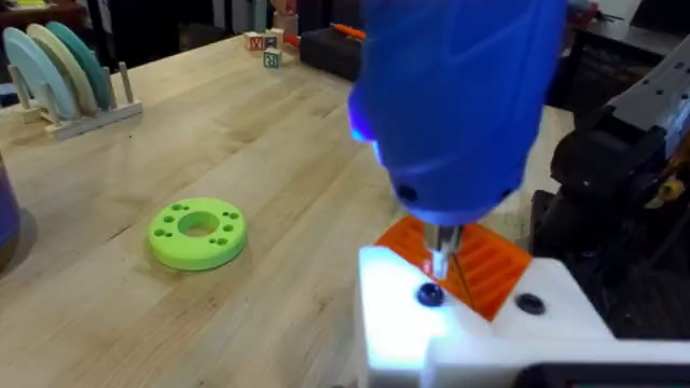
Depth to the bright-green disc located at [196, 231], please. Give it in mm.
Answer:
Approximately 392 mm.
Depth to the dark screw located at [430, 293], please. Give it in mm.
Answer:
Approximately 111 mm.
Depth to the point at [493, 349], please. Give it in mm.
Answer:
Approximately 84 mm.
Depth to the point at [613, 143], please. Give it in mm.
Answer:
Approximately 342 mm.
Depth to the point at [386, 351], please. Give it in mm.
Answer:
Approximately 94 mm.
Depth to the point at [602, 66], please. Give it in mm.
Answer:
Approximately 1640 mm.
